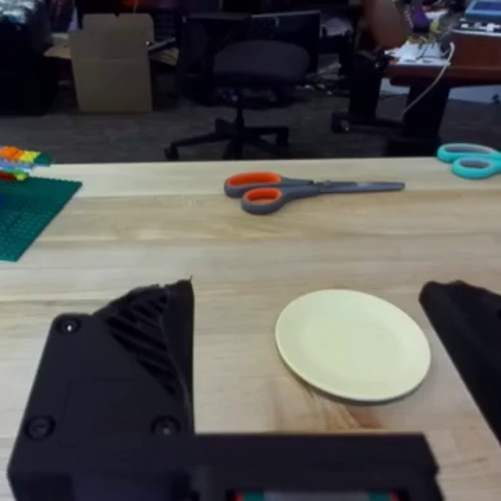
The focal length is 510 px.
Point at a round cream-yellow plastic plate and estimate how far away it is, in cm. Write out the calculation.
Location: (354, 345)
Edge pixels: (277, 320), (427, 369)
Size in pixels = sqrt((427 - 277)**2 + (369 - 320)**2) = 158 px
True size ~ 11.4 cm
Depth = focal length * true size / size in pixels = 510 * 11.4 / 158 = 36.8 cm
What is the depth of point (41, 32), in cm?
312.5
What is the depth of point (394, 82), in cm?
137.4
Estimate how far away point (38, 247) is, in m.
0.512
